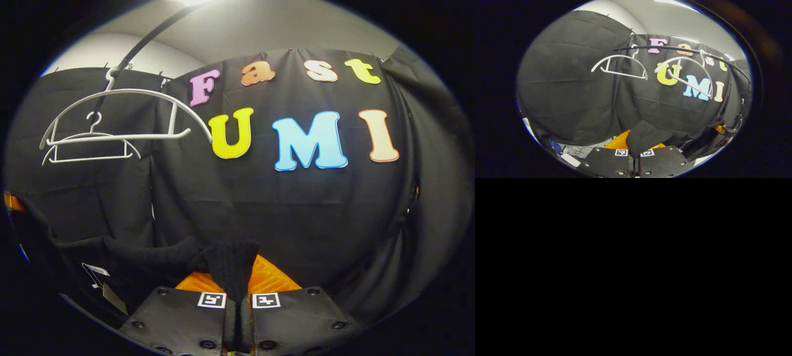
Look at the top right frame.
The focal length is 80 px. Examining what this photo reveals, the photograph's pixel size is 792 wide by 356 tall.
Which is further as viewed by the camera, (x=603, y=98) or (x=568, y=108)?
(x=603, y=98)

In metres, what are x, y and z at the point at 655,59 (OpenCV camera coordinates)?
(0.316, -0.480, 1.005)

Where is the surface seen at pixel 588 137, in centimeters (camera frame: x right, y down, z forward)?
(-65.4, 80.4, 80.2)

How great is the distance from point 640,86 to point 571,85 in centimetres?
84.2

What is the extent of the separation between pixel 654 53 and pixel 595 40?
83.6 centimetres

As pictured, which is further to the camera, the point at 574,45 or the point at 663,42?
the point at 663,42

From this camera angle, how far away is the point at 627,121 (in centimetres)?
120.4

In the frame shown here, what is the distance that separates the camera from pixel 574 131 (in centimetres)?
63.9

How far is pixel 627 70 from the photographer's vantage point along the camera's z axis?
120.9cm

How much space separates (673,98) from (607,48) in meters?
1.146

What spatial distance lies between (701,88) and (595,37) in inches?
58.18

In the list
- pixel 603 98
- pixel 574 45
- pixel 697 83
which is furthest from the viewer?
pixel 603 98

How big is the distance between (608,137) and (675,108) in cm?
127.1

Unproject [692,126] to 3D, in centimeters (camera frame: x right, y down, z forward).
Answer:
(79.7, 57.6, 72.8)

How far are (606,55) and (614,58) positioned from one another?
18.7cm

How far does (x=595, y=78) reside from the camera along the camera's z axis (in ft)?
2.809

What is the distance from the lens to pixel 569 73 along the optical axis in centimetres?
55.3

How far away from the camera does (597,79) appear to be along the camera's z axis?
0.883 metres

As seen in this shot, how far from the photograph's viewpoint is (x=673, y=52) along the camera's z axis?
0.885m

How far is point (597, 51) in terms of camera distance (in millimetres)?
776

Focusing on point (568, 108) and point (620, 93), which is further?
point (620, 93)

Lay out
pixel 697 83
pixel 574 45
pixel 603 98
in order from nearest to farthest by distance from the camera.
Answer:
1. pixel 574 45
2. pixel 697 83
3. pixel 603 98

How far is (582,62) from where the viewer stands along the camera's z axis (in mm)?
654
